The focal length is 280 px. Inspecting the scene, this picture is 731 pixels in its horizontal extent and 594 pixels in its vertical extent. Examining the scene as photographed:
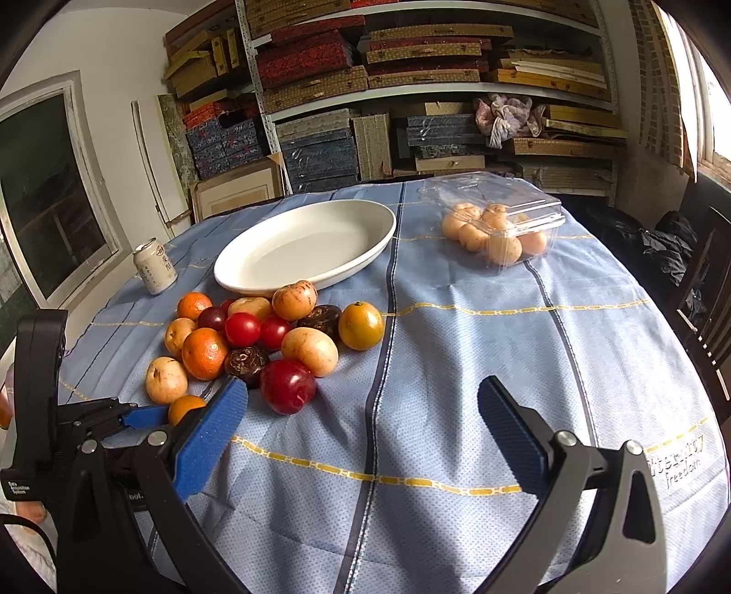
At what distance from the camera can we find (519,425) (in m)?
0.072

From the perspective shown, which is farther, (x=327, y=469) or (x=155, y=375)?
(x=155, y=375)

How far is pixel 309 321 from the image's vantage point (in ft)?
0.803

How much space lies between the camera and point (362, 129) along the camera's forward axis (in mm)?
1218

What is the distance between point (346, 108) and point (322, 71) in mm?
241

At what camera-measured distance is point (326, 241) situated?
0.407 m

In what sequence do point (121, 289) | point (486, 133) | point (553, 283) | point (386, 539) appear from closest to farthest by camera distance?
1. point (386, 539)
2. point (553, 283)
3. point (121, 289)
4. point (486, 133)

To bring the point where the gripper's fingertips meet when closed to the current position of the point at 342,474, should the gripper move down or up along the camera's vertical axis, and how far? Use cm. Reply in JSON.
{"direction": "down", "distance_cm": 7.2}

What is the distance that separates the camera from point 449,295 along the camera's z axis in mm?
263

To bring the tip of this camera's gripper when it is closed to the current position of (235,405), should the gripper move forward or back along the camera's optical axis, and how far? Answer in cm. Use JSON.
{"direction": "back", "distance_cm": 3.0}

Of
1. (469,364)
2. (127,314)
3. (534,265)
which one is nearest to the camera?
(469,364)

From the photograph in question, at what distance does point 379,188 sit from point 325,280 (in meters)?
0.421

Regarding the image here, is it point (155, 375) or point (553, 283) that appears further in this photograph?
point (553, 283)

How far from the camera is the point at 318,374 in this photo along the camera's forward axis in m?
0.205

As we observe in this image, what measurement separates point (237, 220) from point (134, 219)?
1.054 metres

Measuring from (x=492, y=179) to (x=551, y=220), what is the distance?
0.418 feet

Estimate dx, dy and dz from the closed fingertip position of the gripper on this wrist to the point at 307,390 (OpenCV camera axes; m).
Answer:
(-0.038, 0.027, 0.060)

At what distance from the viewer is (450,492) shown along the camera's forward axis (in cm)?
12.7

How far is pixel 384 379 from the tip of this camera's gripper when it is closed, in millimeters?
84

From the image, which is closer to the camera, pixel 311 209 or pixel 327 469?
pixel 327 469

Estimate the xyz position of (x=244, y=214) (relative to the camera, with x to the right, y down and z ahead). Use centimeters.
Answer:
(-31.0, -23.0, 68.2)

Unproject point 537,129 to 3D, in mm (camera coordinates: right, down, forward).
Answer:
(813, -785, 923)

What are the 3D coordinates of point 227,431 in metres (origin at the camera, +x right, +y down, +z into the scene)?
(-0.050, 0.049, 0.089)

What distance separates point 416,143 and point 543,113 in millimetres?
675

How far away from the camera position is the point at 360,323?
0.722 ft

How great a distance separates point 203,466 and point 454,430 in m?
0.147

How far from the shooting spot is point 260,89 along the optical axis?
1.073 metres
